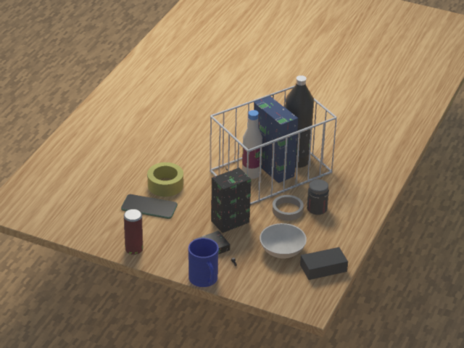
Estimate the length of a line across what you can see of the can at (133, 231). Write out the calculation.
True span ≈ 5.2 cm
Opposite edges: (124, 232), (142, 231)
Span in pixels = √((142 - 124)² + (232 - 231)²) = 18 px
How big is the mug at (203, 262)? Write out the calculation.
True span ≈ 13.7 cm
Opposite edges: (203, 238), (203, 286)
Span in pixels = 286 - 238 = 48 px
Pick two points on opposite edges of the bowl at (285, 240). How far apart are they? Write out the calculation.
True span ≈ 13.1 cm
Opposite edges: (260, 240), (305, 240)
Span in pixels = 305 - 260 = 45 px
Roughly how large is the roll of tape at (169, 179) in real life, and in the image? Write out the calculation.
True span ≈ 10.9 cm
Opposite edges: (147, 179), (183, 179)
Span in pixels = 183 - 147 = 36 px
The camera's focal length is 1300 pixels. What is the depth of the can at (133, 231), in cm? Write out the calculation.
Depth = focal length · true span / span in pixels = 1300 · 5.2 / 18 = 375.6 cm
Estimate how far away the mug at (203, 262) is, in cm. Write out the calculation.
Depth = focal length · true span / span in pixels = 1300 · 13.7 / 48 = 371.0 cm
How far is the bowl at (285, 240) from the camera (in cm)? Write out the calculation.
Depth = focal length · true span / span in pixels = 1300 · 13.1 / 45 = 378.4 cm
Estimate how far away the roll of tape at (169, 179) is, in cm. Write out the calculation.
Depth = focal length · true span / span in pixels = 1300 · 10.9 / 36 = 393.6 cm
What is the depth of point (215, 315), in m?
4.452
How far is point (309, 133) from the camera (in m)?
4.055
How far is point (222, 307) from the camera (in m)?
4.484
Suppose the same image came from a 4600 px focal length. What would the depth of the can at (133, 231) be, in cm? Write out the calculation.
Depth = focal length · true span / span in pixels = 4600 · 5.2 / 18 = 1328.9 cm
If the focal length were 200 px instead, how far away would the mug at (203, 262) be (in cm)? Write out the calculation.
Depth = focal length · true span / span in pixels = 200 · 13.7 / 48 = 57.1 cm
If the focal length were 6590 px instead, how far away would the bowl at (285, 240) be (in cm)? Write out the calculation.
Depth = focal length · true span / span in pixels = 6590 · 13.1 / 45 = 1918.4 cm
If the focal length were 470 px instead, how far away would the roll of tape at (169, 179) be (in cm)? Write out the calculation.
Depth = focal length · true span / span in pixels = 470 · 10.9 / 36 = 142.3 cm
